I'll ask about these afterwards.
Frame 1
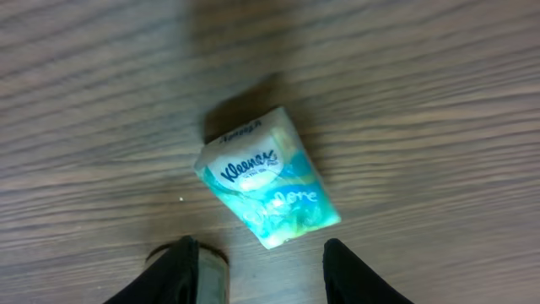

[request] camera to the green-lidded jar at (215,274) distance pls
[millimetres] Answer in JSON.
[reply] {"estimate_mm": 193}
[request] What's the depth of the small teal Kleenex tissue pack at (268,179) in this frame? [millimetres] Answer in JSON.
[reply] {"estimate_mm": 136}
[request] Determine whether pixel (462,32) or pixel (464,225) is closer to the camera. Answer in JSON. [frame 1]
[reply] {"estimate": "pixel (462,32)"}
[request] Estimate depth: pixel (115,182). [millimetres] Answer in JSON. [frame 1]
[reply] {"estimate_mm": 168}
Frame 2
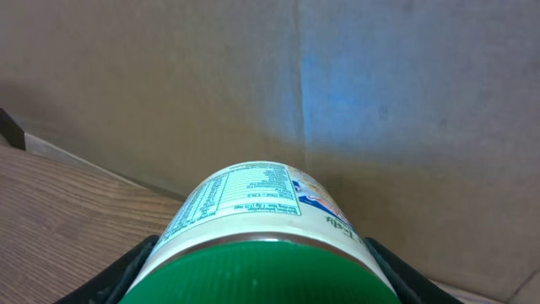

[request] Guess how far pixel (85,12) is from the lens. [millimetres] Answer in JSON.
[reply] {"estimate_mm": 212}
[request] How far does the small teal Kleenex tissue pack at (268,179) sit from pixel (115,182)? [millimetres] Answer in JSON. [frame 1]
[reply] {"estimate_mm": 100}
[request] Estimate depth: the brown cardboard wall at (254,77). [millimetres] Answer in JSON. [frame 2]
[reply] {"estimate_mm": 171}
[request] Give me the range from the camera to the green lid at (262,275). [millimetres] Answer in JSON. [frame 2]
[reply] {"estimate_mm": 56}
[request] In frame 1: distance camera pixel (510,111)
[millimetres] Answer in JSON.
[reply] {"estimate_mm": 162}
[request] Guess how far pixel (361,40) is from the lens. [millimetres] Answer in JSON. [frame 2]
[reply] {"estimate_mm": 128}
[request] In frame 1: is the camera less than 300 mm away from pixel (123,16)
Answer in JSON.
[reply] {"estimate": true}
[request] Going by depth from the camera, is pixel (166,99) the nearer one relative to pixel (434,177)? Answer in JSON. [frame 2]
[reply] {"estimate": false}
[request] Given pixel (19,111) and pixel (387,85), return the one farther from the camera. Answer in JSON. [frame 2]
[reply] {"estimate": "pixel (19,111)"}
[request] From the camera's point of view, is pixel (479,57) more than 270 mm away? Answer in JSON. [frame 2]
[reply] {"estimate": false}
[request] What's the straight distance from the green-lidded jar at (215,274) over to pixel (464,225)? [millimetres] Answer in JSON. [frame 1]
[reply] {"estimate_mm": 197}
